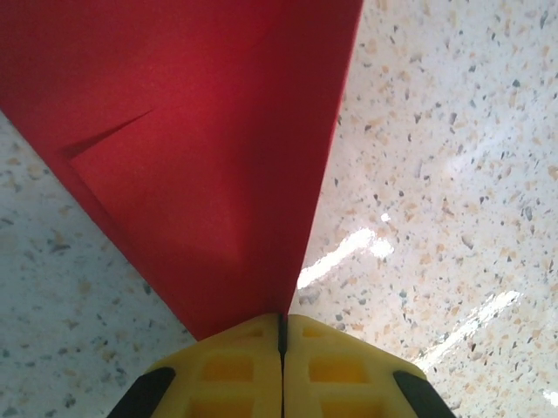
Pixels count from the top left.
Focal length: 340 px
closest to cam between the spot at pixel (80,293) and the spot at pixel (517,357)?
Answer:
spot at pixel (80,293)
Give an estimate of the distance between the spot at pixel (259,92) and the spot at pixel (475,92). Answer in centimeters. Number only.
Answer:
6.8
Say the depth of the spot at pixel (259,92). Answer in centimeters. Number only.
Answer:
8.6
